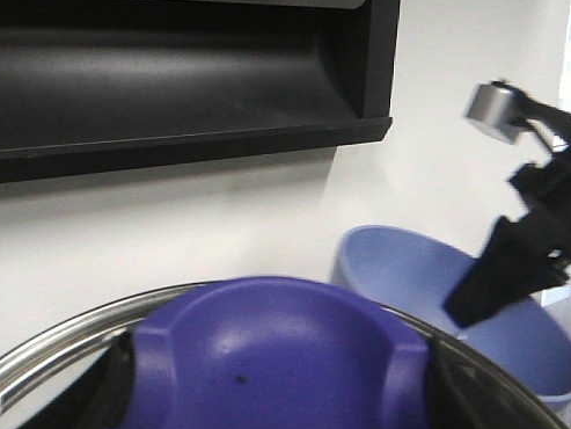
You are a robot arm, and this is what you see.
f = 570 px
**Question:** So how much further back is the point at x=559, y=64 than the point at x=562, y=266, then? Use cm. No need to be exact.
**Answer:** approximately 42 cm

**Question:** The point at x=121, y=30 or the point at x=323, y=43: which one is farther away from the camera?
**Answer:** the point at x=323, y=43

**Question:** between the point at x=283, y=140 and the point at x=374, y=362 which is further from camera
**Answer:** the point at x=283, y=140

